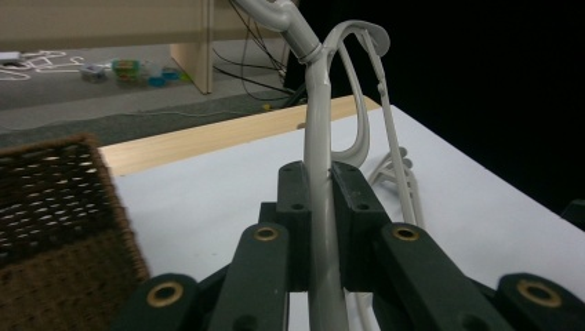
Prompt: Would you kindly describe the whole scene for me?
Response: A dark gripper with brass-coloured rings on its fingers is closed around a pale grey, curved plastic piece that looks like part of a hanger. Below it is a white surface with a wood-coloured edge, with a brown woven basket on the left and another pale grey item lying further back. In the background there are cables and a few small colourful items on a grey floor, and the right side is very dark.

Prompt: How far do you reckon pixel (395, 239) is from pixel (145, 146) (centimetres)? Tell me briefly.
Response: Estimated: 48.6 cm.

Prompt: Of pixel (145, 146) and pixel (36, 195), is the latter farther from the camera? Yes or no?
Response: No

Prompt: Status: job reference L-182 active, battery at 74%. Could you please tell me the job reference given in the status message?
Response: It is L-182.

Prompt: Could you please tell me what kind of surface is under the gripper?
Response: A white tabletop with a light wood edge.

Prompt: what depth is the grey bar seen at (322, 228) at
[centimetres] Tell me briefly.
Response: The grey bar seen at (322, 228) sits about 9.0 cm away.

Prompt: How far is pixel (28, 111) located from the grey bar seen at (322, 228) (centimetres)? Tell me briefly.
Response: Somewhere around 189.6 cm.

